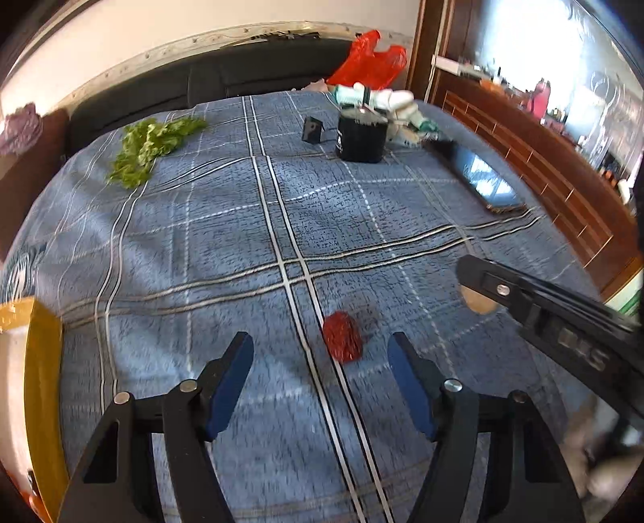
**To correct an aim that landed on the phone near [488, 186] when the red fruit near [341, 333] was the target, which way in the image should it move, right or left?**
Left.

**Reading the photo row by row from the bottom, which of the phone near [488, 186] or the red fruit near [341, 333] would you reach first?**
The red fruit.

**Would it be accurate to say the red fruit near [341, 333] is farther from the camera than the phone near [488, 186]?**
No.

**Which way in the image would the red fruit near [341, 333] need to slide to cover the phone near [488, 186], right or left?**
Right.

**With y growing downward, would a filter keeping objects whose y is smaller than the y of the phone near [488, 186] keep the red fruit near [341, 333]?**
No.

